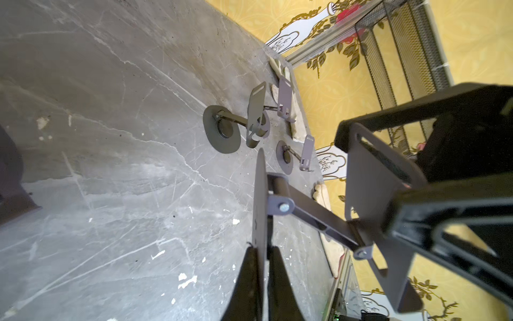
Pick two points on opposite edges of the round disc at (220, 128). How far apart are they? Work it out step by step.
Actual size: about 8.2 cm
Opposite edges: (214, 105), (228, 153)
Size in the image = sqrt((228 - 214)^2 + (153 - 105)^2) = 50 px
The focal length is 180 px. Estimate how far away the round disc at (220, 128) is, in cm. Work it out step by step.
Distance from the camera = focal length * actual size / size in the image = 180 * 8.2 / 50 = 29.5 cm
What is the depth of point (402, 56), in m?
0.50
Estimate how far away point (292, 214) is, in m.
0.08
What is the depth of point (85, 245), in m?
0.15
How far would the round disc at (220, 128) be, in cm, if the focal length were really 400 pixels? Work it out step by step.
Distance from the camera = focal length * actual size / size in the image = 400 * 8.2 / 50 = 65.6 cm
